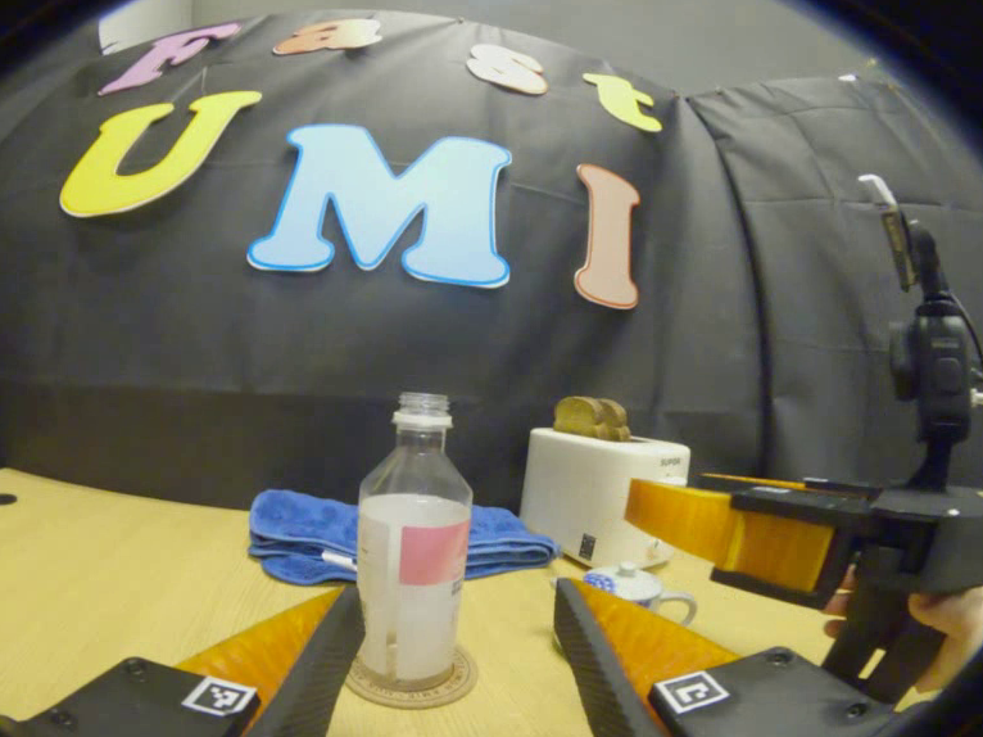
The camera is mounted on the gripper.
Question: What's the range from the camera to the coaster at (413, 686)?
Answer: Roughly 20.6 centimetres.

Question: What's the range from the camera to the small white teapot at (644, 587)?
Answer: Roughly 24.3 centimetres.

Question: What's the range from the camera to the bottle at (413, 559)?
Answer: Roughly 19.2 centimetres.

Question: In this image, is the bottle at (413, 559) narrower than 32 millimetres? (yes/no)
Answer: No.

